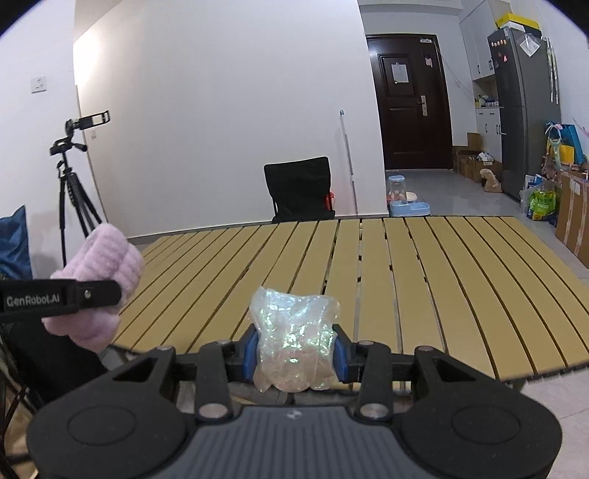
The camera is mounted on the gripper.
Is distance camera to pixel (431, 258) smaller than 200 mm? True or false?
False.
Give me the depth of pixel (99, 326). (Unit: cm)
Roughly 15.5 cm.
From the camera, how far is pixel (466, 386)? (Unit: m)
It's roughly 0.059 m from the lens.
